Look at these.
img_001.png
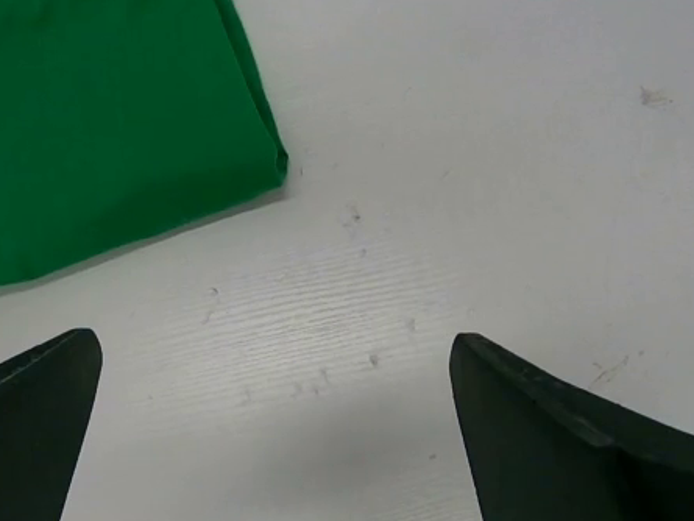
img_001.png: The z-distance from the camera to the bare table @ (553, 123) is 380 mm.
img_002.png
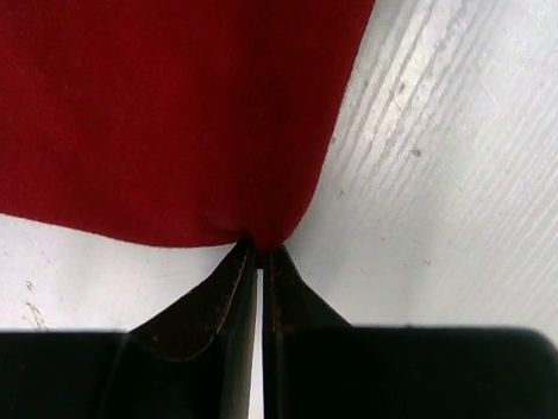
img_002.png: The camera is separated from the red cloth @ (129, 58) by 119 mm.
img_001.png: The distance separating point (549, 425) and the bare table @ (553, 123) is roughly 319 mm.
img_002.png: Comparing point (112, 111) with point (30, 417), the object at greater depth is point (112, 111).
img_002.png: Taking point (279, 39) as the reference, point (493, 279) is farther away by 39 mm.
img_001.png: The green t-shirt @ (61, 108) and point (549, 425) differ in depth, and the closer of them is point (549, 425).
